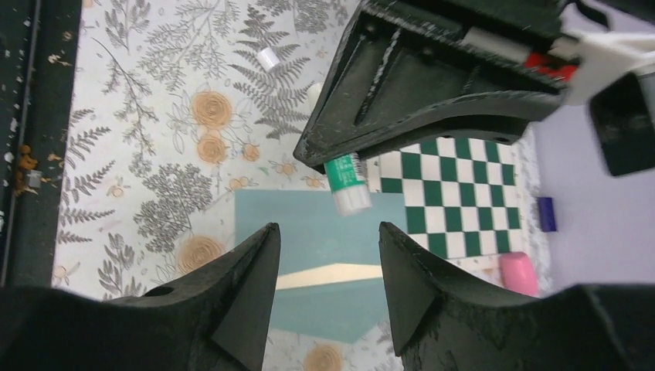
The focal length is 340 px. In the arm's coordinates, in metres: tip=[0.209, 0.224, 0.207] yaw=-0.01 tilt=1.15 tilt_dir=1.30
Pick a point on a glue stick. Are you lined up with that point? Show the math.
Glue stick: pixel (347, 179)
Where the gripper would land if lowered vertically: (228, 246)
Gap right in the image: about 0.017 m
Gap up in the image: about 0.027 m
Image right, in the arm's axes = (cos(yaw), sin(yaw)) = (cos(-0.01), sin(-0.01)) = (1.000, -0.010)
Image up, in the arm's axes = (-sin(yaw), cos(yaw)) = (0.010, 1.000)
Move = gap right * image right + gap up * image up = 0.017 * (1.000, -0.010) + 0.027 * (0.010, 1.000) = (0.017, 0.027) m
Goal = tip + move = (0.209, 0.224) + (0.017, 0.027) = (0.226, 0.251) m
Distance to move = sqrt(0.017^2 + 0.027^2) = 0.032 m
Lined up (within 0.02 m)? 0.032 >= 0.02, so no
